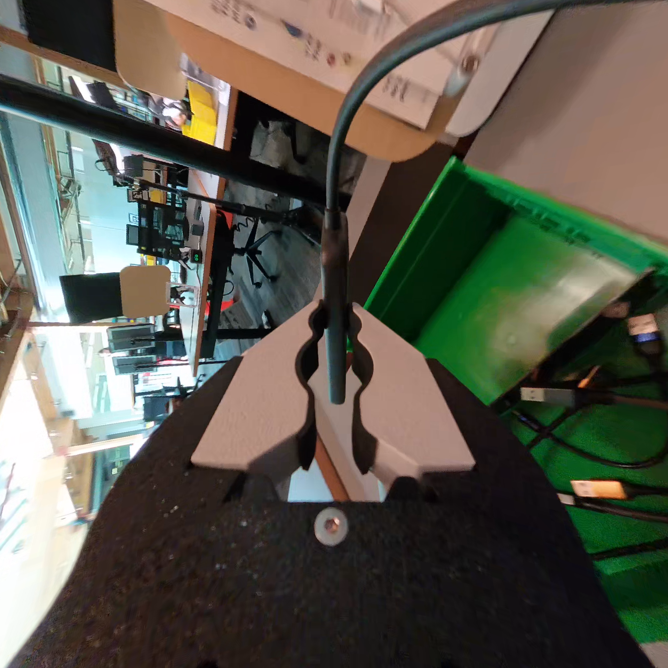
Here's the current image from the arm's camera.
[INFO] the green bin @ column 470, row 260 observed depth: 30.5 centimeters.
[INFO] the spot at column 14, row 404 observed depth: 473.6 centimeters.
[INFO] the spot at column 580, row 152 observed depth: 23.3 centimeters.
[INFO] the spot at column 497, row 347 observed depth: 28.7 centimeters.
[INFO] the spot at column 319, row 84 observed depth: 22.1 centimeters.
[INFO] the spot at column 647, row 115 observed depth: 20.2 centimeters.
